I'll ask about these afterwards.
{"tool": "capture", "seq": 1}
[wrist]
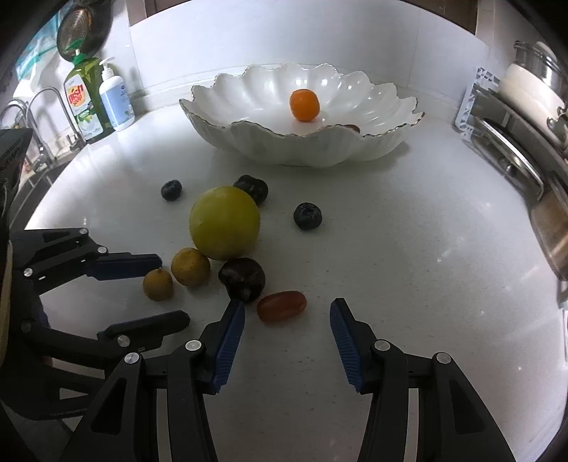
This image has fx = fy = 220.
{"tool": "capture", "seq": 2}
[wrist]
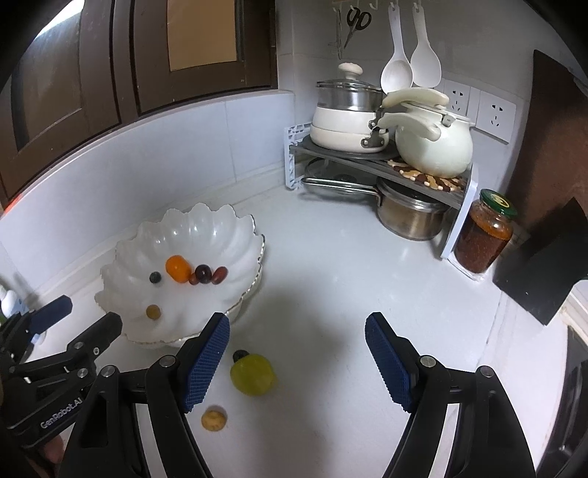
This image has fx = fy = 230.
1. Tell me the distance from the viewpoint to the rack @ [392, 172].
355 millimetres
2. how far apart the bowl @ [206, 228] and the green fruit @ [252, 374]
285 millimetres
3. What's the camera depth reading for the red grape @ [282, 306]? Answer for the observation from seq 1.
122 millimetres
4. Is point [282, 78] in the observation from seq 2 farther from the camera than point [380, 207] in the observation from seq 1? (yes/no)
Yes
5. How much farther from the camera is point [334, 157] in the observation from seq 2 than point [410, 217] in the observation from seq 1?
235 millimetres
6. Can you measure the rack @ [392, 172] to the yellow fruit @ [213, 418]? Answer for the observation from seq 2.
441 millimetres
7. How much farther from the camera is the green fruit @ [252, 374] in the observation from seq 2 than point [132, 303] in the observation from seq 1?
71 millimetres
